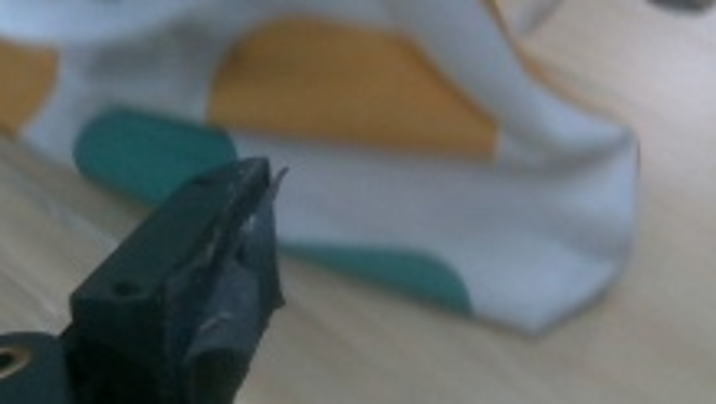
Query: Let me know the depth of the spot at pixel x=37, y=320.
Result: Close to 11.0 in.
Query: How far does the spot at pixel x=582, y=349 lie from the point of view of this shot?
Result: Close to 10.3 in.
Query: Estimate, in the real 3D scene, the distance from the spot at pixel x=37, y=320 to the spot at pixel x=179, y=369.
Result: Somewhere around 9.0 in.
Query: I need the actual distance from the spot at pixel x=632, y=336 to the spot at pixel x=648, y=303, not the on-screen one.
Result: Just about 0.7 in.
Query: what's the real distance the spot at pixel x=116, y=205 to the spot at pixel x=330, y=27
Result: About 5.0 in apart.
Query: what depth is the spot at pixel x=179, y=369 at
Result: Roughly 2.9 in from the viewpoint.
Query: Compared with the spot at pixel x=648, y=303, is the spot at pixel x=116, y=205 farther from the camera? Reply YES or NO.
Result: YES
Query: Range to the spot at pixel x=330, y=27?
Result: Depth: 9.8 in.
